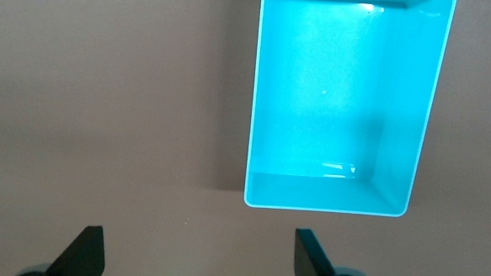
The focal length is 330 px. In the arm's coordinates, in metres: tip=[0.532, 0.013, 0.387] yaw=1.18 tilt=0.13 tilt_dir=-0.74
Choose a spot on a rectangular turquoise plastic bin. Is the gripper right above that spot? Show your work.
Rectangular turquoise plastic bin: pixel (351, 49)
Going straight down, the gripper lands at: (224, 98)
Gap right in the image ≈ 0.202 m
Gap up in the image ≈ 0.079 m
Image right, in the arm's axes = (cos(yaw), sin(yaw)) = (cos(1.18), sin(1.18)) = (0.381, 0.925)
Image up, in the arm's axes = (-sin(yaw), cos(yaw)) = (-0.925, 0.381)
Move = gap right * image right + gap up * image up = 0.202 * (0.381, 0.925) + 0.079 * (-0.925, 0.381) = (0.004, 0.217) m
Goal = tip + move = (0.532, 0.013) + (0.004, 0.217) = (0.536, 0.230) m
Distance to move = sqrt(0.004^2 + 0.217^2) = 0.217 m
Lined up (within 0.02 m)? 0.217 >= 0.02, so no
